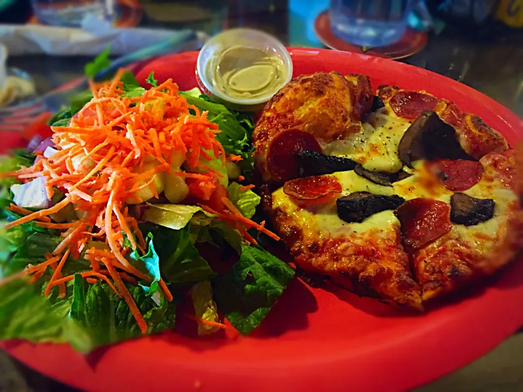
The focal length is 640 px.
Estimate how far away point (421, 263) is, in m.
0.372
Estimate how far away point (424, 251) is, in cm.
37.6
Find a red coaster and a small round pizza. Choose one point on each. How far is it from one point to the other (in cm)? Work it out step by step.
Red coaster: at (384, 52), depth ≈ 52.9 cm
Small round pizza: at (386, 188), depth ≈ 39.7 cm
Difference in the image plane ≈ 11.5 cm
Depth difference = 52.9 - 39.7 = 13.2 cm
Straight-line distance = sqrt(difference in the image plane^2 + depth difference^2) = sqrt(11.5^2 + 13.2^2) = 17.5 cm
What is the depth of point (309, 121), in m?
0.416
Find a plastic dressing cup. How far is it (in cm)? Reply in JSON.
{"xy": [243, 68], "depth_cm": 47.0}
